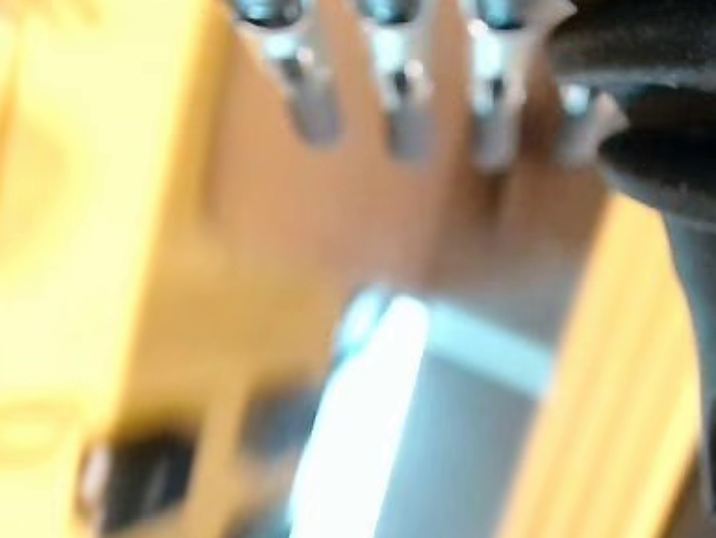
camera depth of pixel (703, 212) - 57mm
nearer the camera, pixel (4, 325) or pixel (689, 288) - pixel (689, 288)
pixel (4, 193) depth - 461mm
sensor-to-pixel (97, 414) distance - 611mm
distance from camera to pixel (648, 23) - 57mm
pixel (618, 147) camera range - 71mm
